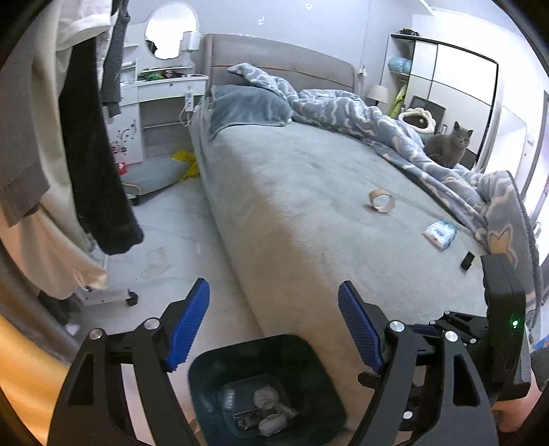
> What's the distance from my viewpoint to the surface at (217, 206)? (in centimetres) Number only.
78.5
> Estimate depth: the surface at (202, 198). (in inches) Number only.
43.9
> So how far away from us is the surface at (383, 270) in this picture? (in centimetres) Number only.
26.6
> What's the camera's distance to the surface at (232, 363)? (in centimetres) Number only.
36.8
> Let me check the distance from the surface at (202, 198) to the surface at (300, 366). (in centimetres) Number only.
97.9
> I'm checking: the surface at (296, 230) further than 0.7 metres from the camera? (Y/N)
N.
